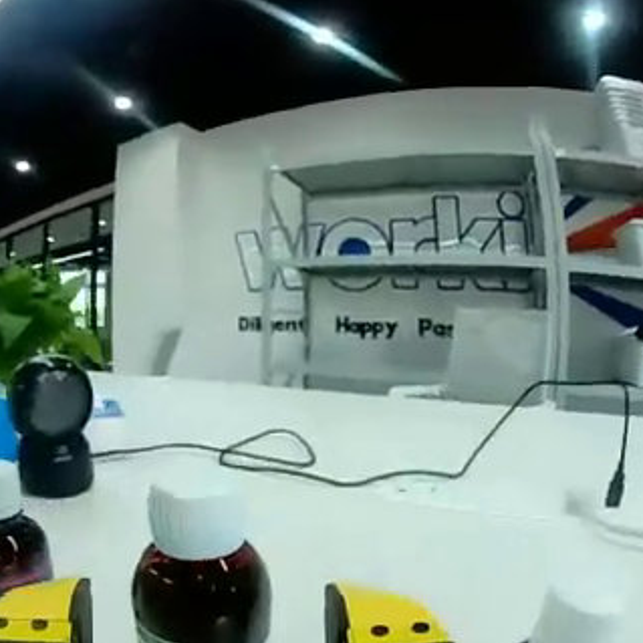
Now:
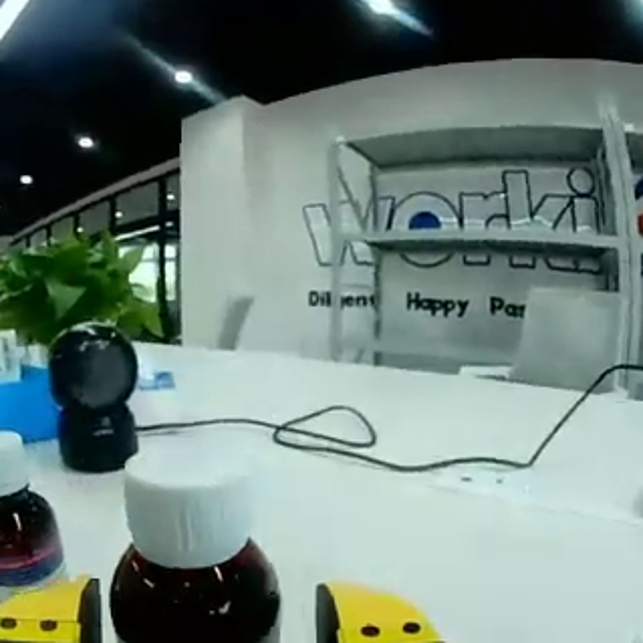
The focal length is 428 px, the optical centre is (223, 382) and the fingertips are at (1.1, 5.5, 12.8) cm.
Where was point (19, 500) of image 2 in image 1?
[14, 524]
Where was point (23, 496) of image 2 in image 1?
[18, 520]
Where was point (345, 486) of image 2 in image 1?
[289, 502]
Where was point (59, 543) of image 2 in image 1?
[50, 560]
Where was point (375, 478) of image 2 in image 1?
[317, 494]
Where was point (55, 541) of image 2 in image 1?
[48, 559]
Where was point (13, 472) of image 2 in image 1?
[9, 497]
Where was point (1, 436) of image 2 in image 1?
out of view
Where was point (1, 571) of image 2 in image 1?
[2, 588]
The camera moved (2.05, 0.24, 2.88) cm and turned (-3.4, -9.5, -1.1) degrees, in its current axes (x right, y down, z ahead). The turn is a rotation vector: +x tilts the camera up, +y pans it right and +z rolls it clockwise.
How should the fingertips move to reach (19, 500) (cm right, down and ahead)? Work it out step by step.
Match in image 1: (14, 524)
Lens distortion: large, but it mostly cancels out here
Corrected for the turn = (14, 524) rotated by (3.4, 9.5, 1.1) degrees = (96, 485)
Parallax in x = 96 - 19 = 77 px
Pixels from centre = 96 - 223 = -127 px
Depth = (focal length × move right - pixels from centre × move ahead) / parallax = (428 × 2.05 - (-127) × 2.88) / 77 = (877.4 - (-365.76)) / 77 = 1243.16 / 77 = 16.1 cm
Right of the camera ≈ -8.6 cm
Down from the camera ≈ 5.0 cm
From the fingertips = (right, down, depth) - fingertips = (-8.6, 5.0, 16.1) - (1.1, 5.5, 12.8) = (-9.7, -0.5, 3.3) cm
Between the fingers? no
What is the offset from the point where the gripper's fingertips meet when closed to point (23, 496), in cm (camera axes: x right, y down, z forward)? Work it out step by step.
Match in image 1: (18, 520)
Lens distortion: large, but it mostly cancels out here
Corrected for the turn = (18, 520) rotated by (3.4, 9.5, 1.1) degrees = (100, 482)
Parallax in x = 100 - 23 = 77 px
Pixels from centre = 100 - 223 = -123 px
Depth = (focal length × move right - pixels from centre × move ahead) / parallax = (428 × 2.05 - (-123) × 2.88) / 77 = (877.4 - (-354.24)) / 77 = 1231.64 / 77 = 16.0 cm
Right of the camera ≈ -8.4 cm
Down from the camera ≈ 4.8 cm
From the fingertips = (right, down, depth) - fingertips = (-8.4, 4.8, 16.0) - (1.1, 5.5, 12.8) = (-9.5, -0.7, 3.2) cm
Between the fingers? no
